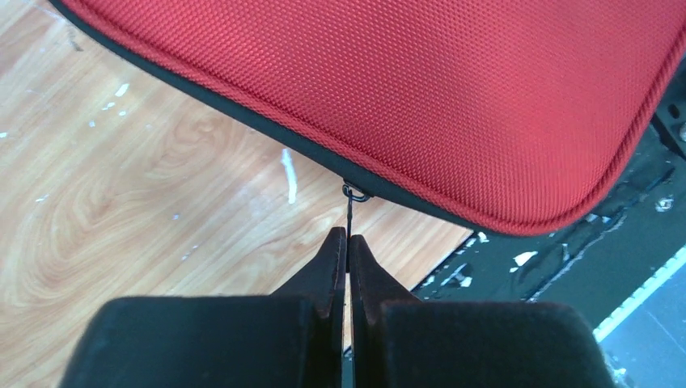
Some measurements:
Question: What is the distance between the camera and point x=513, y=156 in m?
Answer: approx. 0.112 m

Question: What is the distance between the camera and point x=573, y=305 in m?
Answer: approx. 0.247 m

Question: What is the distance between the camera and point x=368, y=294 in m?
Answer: approx. 0.083 m

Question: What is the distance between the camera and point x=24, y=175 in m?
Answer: approx. 0.198 m

